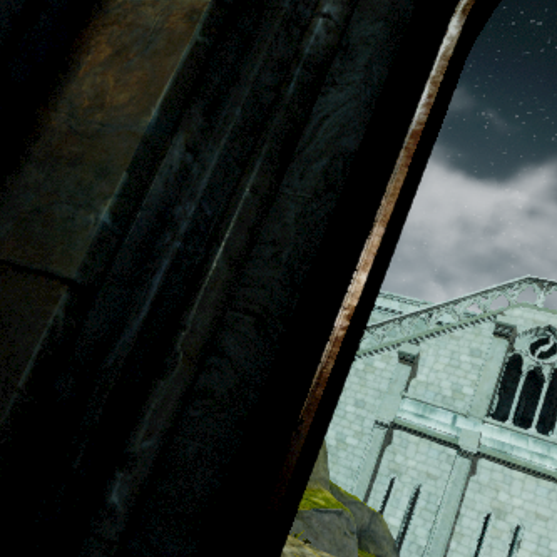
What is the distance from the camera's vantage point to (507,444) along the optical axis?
2171 centimetres

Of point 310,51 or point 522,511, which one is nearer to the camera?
point 310,51

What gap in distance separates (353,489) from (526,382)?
12769 millimetres

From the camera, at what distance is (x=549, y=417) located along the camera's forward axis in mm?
25305

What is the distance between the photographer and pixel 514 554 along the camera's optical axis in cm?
1989

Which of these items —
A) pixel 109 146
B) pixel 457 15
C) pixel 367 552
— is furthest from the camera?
pixel 367 552

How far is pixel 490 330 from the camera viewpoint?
24.7m

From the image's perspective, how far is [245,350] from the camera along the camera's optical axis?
1.07 metres

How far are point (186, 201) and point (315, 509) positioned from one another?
9763 mm

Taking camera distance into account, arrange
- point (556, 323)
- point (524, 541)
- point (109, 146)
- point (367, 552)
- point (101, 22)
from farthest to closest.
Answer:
1. point (556, 323)
2. point (524, 541)
3. point (367, 552)
4. point (101, 22)
5. point (109, 146)

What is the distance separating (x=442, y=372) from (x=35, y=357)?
24711 mm

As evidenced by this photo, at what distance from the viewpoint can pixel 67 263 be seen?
1.02 meters

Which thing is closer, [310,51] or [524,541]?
[310,51]

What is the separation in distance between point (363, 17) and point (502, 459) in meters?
22.6

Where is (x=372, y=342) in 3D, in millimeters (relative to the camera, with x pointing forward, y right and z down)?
(27934, 4405, 3382)

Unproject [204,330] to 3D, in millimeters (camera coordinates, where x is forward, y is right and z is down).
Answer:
(1034, -149, 106)

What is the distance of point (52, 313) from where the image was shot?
97cm

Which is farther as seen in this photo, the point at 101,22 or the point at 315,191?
the point at 101,22

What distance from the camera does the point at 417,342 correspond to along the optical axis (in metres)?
25.0

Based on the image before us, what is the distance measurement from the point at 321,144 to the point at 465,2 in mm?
628

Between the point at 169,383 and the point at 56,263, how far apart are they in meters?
0.34

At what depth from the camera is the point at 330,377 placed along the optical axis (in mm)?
1202

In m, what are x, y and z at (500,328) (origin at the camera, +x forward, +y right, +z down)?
(23.92, 8.75, 2.29)
